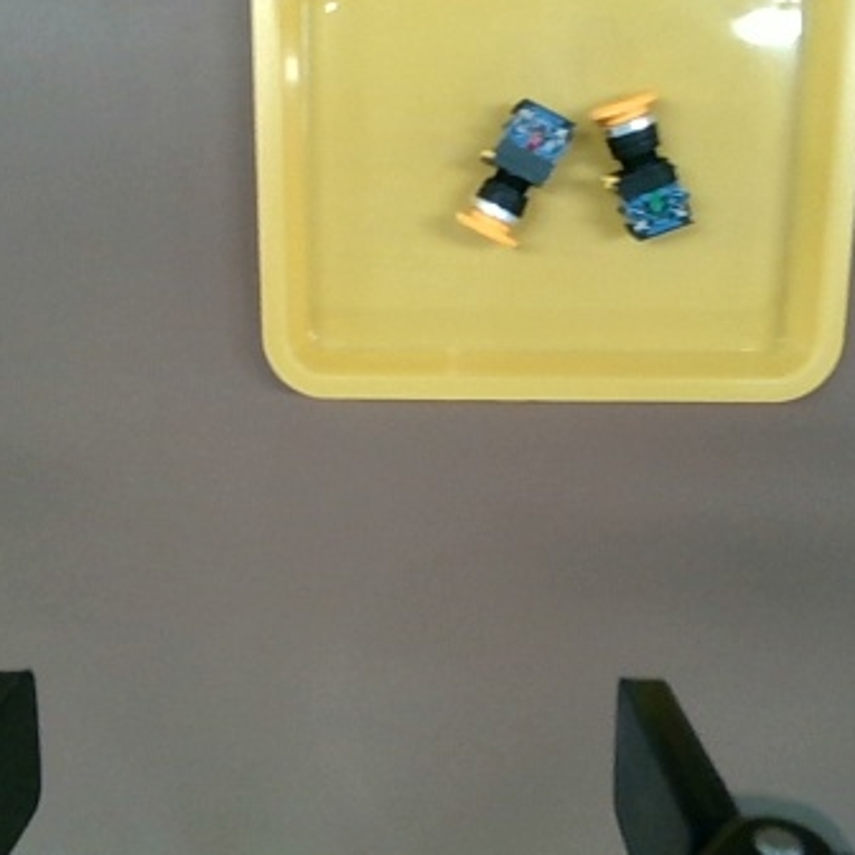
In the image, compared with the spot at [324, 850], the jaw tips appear higher.
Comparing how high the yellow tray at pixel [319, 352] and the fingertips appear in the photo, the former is higher.
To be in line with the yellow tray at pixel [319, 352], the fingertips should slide 1.4 in to the left.
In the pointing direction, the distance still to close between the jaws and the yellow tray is 17.2 in.
